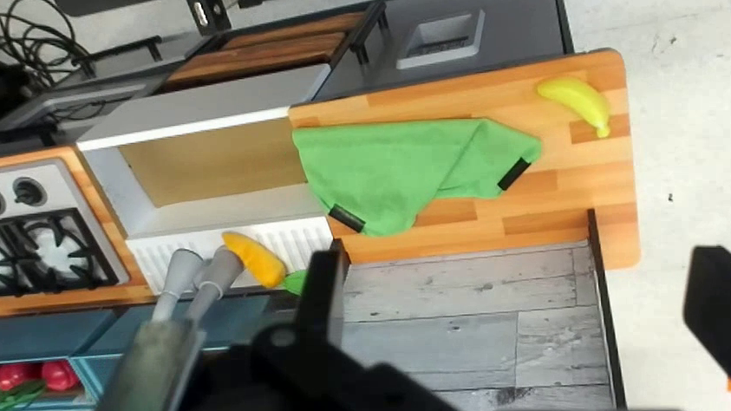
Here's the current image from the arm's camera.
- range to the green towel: 764 millimetres
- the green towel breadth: 113 millimetres
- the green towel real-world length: 266 millimetres
